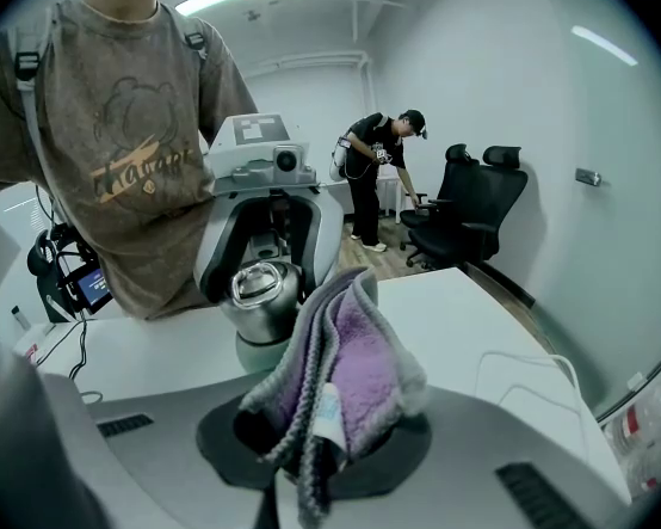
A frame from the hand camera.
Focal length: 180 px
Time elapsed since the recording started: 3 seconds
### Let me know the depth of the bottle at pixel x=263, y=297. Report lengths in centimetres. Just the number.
8.9

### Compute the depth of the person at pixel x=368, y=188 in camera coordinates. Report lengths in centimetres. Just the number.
184.6

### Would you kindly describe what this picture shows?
A wide-angle view shows a gripper holding a purple and grey cloth near a white table, with a person in a brown T-shirt close by, another gripper device by a metallic container, and a person in black leaning towards an office chair in the background.

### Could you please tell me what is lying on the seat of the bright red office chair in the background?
The office chair in the background is actually black, not bright red.

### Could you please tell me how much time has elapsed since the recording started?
3 seconds.

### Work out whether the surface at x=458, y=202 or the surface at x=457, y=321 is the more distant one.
surface at x=458, y=202

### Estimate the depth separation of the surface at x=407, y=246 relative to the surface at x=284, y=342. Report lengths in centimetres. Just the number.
211.4

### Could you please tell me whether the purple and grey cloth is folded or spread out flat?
The cloth is folded and bunched up rather than spread out flat.

